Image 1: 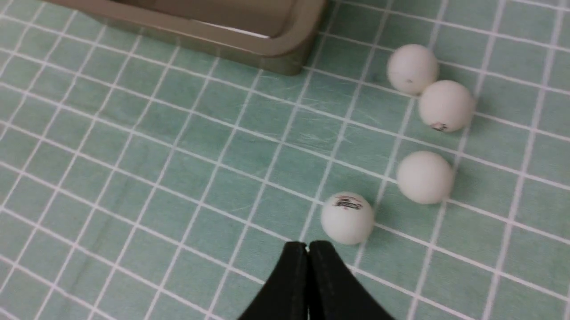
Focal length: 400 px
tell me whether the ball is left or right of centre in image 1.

right

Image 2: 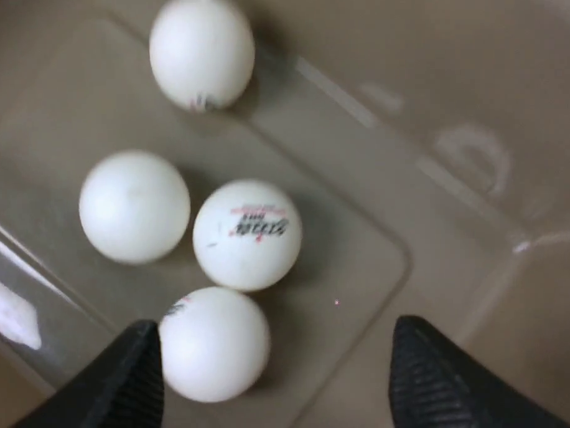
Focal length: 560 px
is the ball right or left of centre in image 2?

left

